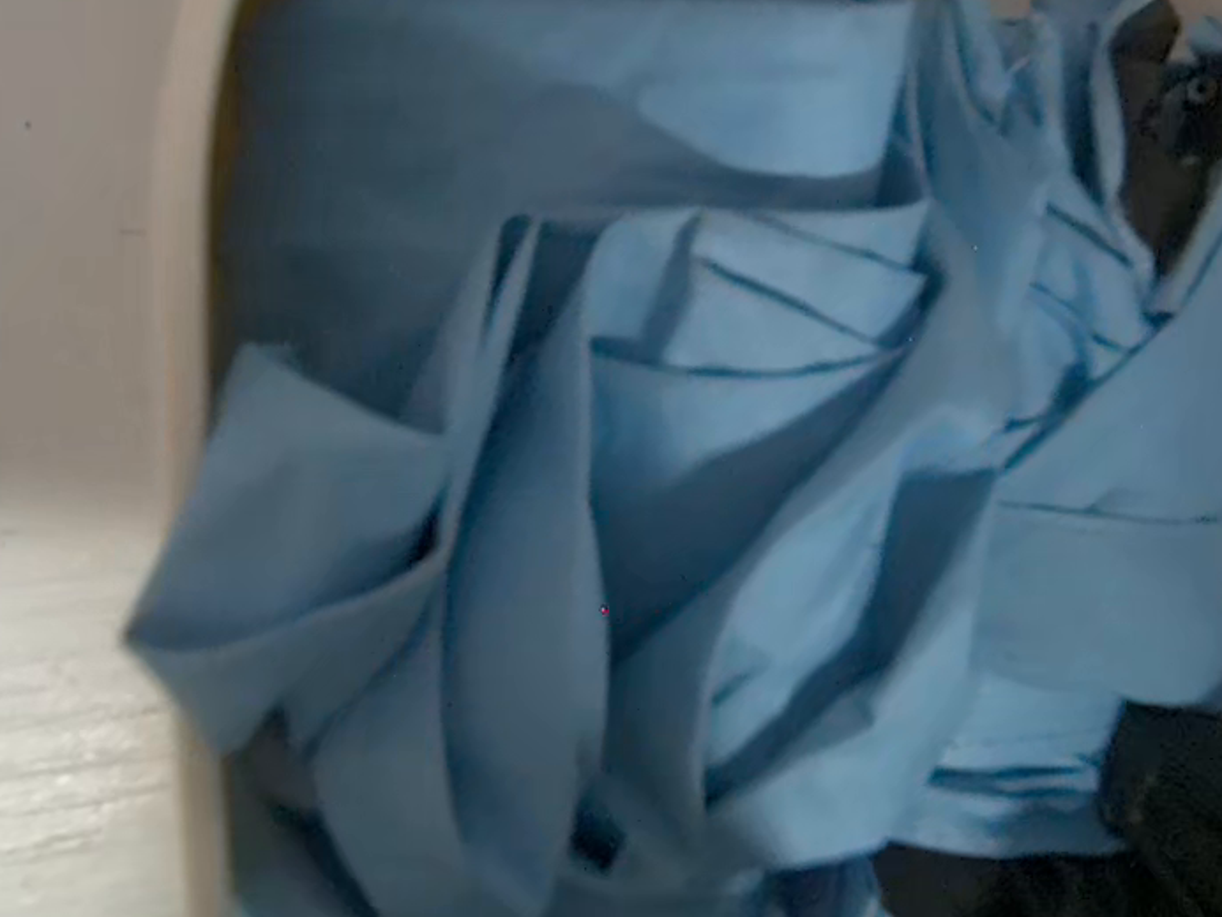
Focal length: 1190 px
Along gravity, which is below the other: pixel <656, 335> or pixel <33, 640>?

Pixel <33, 640>.

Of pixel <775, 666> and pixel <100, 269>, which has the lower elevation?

Pixel <100, 269>.

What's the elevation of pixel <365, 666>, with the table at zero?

Roughly 6 centimeters.

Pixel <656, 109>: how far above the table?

Roughly 6 centimeters.

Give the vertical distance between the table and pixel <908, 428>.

Roughly 7 centimeters.

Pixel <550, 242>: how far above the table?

Roughly 6 centimeters.

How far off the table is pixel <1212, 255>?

Roughly 6 centimeters.

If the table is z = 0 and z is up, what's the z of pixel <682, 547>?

Roughly 6 centimeters.

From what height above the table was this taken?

Roughly 14 centimeters.

